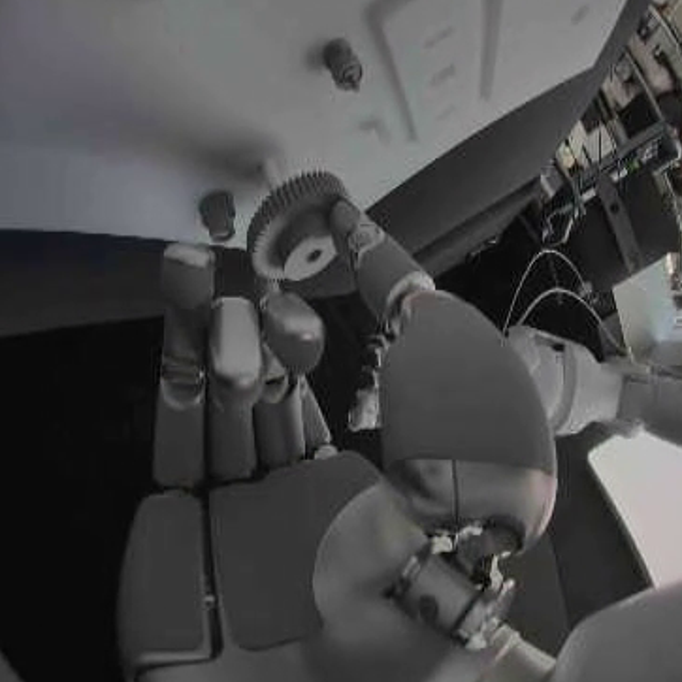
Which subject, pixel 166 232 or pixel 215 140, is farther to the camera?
pixel 166 232

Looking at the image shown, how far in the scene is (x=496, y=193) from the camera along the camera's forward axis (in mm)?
453

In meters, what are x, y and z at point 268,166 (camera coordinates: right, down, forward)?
(-0.044, -0.084, 0.134)

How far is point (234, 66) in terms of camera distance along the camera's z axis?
0.070m

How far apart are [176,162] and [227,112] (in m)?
0.034

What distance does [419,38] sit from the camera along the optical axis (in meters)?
0.081

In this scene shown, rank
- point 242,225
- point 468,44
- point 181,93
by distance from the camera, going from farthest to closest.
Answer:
point 242,225, point 468,44, point 181,93

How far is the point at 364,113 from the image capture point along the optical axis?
12.7cm

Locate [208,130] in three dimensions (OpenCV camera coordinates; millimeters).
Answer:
(-62, -77, 91)

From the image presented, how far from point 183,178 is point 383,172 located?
6.40 inches

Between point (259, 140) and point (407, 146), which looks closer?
point (259, 140)

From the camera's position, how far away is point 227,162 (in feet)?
0.378

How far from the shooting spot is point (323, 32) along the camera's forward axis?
72mm

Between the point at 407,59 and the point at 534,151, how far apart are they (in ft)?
1.272

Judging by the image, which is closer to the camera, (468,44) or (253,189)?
(468,44)

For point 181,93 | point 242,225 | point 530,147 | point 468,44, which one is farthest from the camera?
point 530,147

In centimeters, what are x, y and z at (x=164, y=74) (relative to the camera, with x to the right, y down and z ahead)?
(-6.4, -7.5, 5.7)

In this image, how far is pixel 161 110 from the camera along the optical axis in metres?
0.068

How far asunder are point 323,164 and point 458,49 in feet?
0.347

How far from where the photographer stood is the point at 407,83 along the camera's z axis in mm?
107

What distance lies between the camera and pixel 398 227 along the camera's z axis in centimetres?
38.1

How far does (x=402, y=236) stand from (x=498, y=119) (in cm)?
25.7

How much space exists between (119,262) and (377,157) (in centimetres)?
20.6
